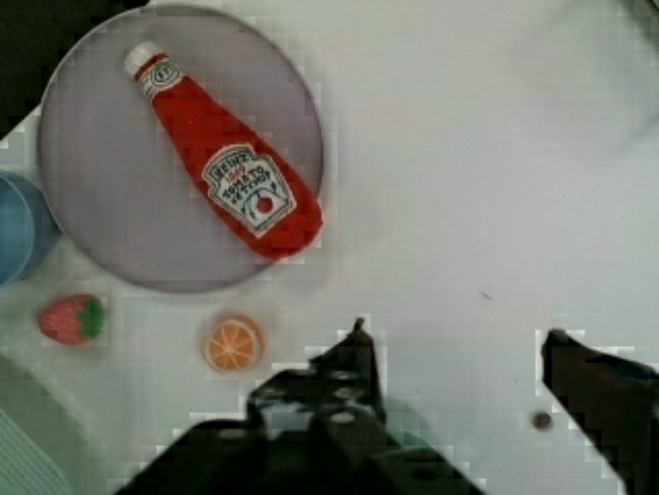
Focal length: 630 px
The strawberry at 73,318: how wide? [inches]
2.1 in
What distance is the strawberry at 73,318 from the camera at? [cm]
54.6 cm
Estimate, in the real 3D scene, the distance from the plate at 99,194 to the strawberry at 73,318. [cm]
10.9 cm
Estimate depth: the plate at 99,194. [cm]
55.8 cm
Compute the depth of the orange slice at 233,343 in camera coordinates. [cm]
56.0 cm
